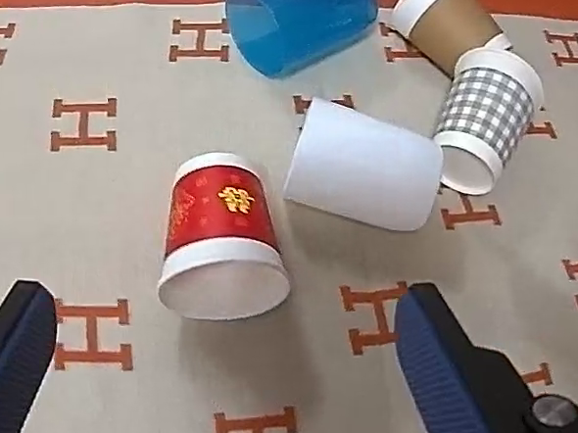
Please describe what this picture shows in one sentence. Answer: Several cups of different colours and patterns rest on a beige cloth printed with orange-brown H-shaped motifs, with the dark jaws of a gripper visible at the lower edges.
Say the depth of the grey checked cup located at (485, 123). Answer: Approximately 38.0 cm.
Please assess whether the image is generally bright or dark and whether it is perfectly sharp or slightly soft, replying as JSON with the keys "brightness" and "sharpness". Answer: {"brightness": "bright", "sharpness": "slightly soft"}
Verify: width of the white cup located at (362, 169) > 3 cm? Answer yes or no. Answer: Yes.
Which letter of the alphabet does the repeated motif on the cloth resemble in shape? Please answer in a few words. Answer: The capital letter H
